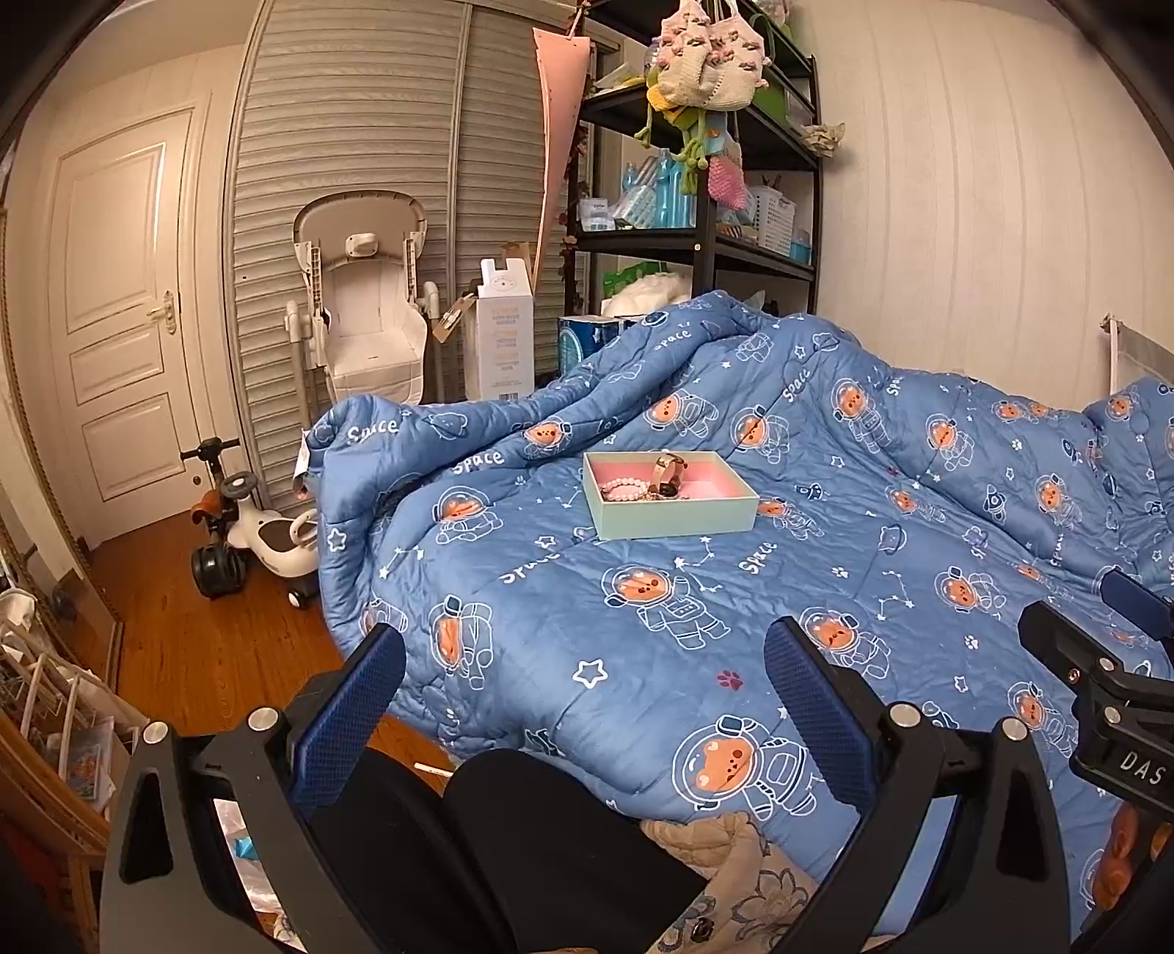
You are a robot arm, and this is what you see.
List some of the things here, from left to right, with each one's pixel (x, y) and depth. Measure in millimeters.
- white ride-on toy: [287, 547], 1183 mm
- beige high chair: [357, 252], 1193 mm
- white box: [497, 336], 856 mm
- black metal shelf: [679, 246], 951 mm
- light green box: [736, 511], 528 mm
- black metal shelf: [767, 144], 1080 mm
- blue space quilt: [908, 522], 524 mm

